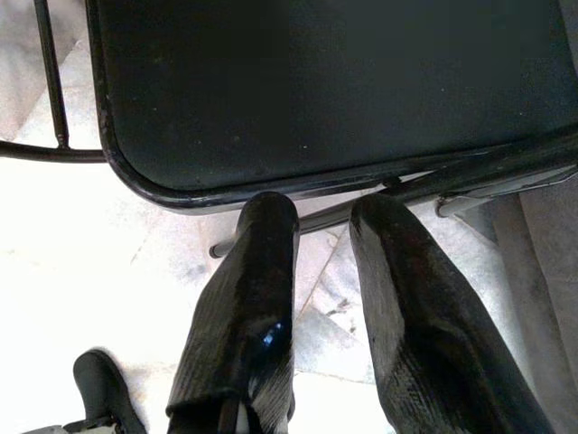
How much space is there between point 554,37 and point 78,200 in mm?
736

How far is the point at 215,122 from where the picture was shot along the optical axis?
10.95 inches

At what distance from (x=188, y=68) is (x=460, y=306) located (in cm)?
27.9

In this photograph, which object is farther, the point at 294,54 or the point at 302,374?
the point at 302,374

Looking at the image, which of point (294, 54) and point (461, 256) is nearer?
point (294, 54)

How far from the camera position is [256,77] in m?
0.285

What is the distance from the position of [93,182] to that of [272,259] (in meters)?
0.714

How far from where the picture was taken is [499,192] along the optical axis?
26.8 cm

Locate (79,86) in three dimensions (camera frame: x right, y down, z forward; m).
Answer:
(-0.413, -0.245, 0.704)

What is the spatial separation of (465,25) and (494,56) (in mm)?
37

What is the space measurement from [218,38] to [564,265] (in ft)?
1.641

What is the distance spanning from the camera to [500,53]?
12.41 inches

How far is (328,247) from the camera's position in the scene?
0.678 metres

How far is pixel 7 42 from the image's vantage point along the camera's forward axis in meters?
0.714

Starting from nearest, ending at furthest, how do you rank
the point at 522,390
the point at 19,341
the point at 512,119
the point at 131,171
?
the point at 522,390 < the point at 131,171 < the point at 512,119 < the point at 19,341

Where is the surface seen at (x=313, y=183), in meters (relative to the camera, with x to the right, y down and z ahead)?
(0.018, -0.021, 0.278)

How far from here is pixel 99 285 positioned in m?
0.652

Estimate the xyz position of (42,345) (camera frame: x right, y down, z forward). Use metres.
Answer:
(-0.440, 0.238, 0.638)

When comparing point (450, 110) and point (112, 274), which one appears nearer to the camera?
point (450, 110)

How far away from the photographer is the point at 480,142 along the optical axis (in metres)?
0.301

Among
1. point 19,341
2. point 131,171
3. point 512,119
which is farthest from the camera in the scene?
point 19,341

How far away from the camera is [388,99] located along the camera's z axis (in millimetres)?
295

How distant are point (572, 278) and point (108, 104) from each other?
1.853 feet
